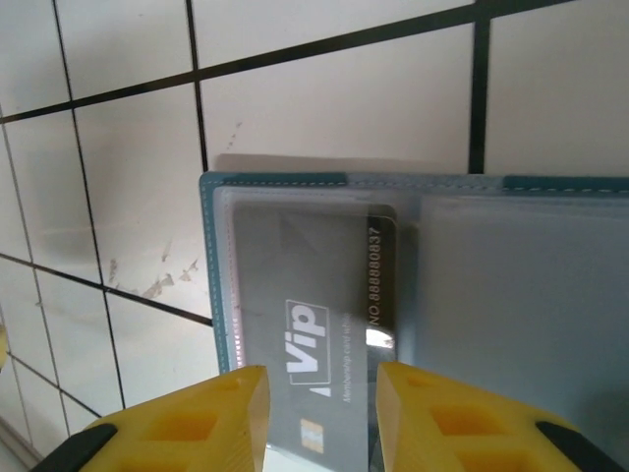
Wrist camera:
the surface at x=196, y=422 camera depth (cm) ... 7.1
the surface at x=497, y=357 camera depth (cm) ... 8.8
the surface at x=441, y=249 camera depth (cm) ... 9.0
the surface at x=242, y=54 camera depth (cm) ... 12.8
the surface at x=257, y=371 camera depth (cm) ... 8.5
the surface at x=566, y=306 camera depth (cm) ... 7.8
